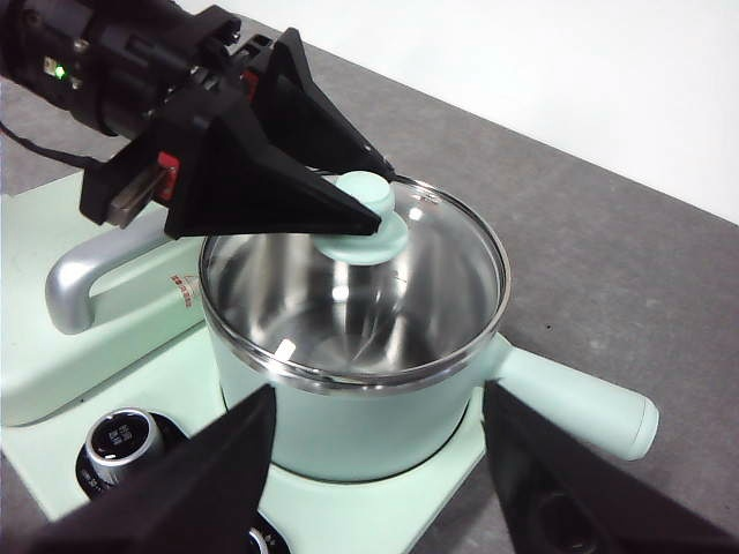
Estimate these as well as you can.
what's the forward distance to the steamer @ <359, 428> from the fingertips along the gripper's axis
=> ~9.3 cm.
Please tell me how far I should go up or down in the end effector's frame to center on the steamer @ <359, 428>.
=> 8.0 cm down.
